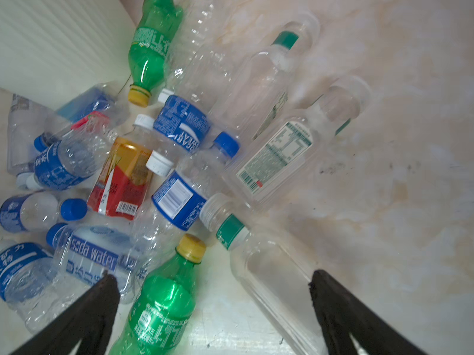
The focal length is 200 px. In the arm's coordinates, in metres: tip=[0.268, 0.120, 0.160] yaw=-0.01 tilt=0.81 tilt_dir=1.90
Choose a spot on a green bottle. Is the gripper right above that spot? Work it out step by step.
Green bottle: at (162, 301)
Spot straight below the gripper: (255, 251)
Offset right in the image ≈ -0.085 m
Offset up in the image ≈ -0.041 m
Image right, in the arm's axes = (cos(yaw), sin(yaw)) = (cos(-0.01), sin(-0.01)) = (1.000, -0.010)
Image up, in the arm's axes = (-sin(yaw), cos(yaw)) = (0.010, 1.000)
Move = offset right × image right + offset up × image up = -0.085 × (1.000, -0.010) + (-0.041) × (0.010, 1.000) = (-0.085, -0.040) m
Goal = tip + move = (0.268, 0.120) + (-0.085, -0.040) = (0.183, 0.080) m
Length of the move = √((-0.085)² + (-0.040)²) = 0.094 m
Lined up (within 0.02 m)? 0.094 ≥ 0.02, so no
